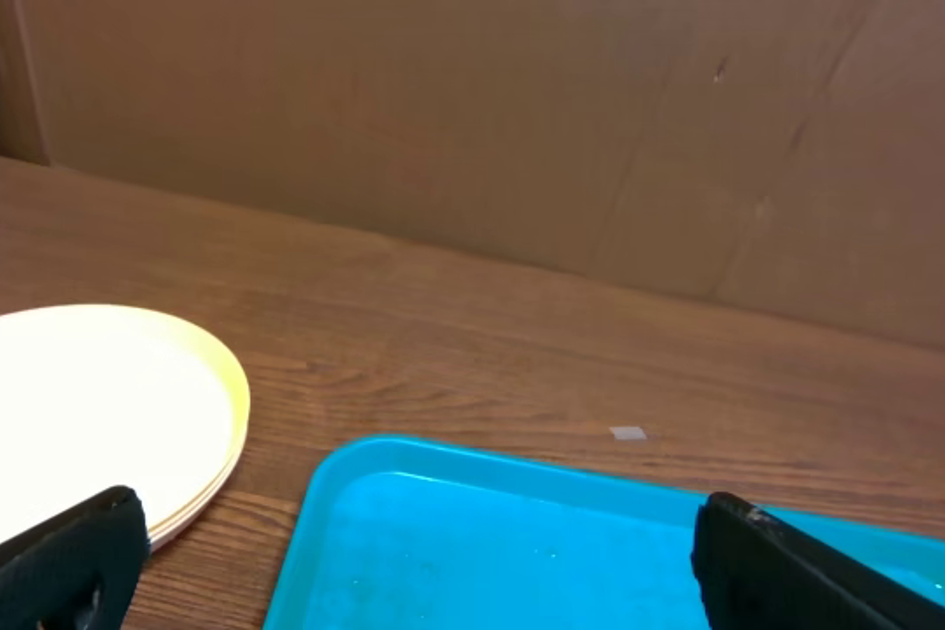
Operator here: in the gripper camera, should I jog up or down to aim at the tray near [455, 536]?
Answer: Down, in the image.
Please find the distance between the small white scrap near [625, 434] and the gripper's fingertips.
Answer: Roughly 33.9 cm.
how far is the plate near [62, 401] off the gripper centerline, left or right?
Answer: 20.2 cm left.
